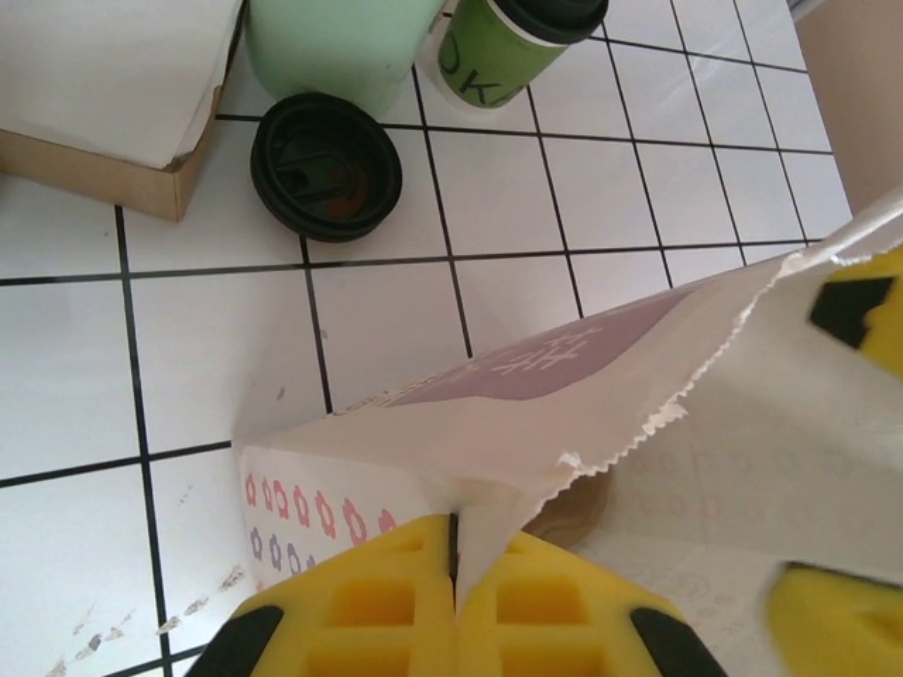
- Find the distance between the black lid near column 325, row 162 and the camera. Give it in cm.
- Depth: 34.7 cm.
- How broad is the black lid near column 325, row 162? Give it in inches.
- Something like 3.5 in.
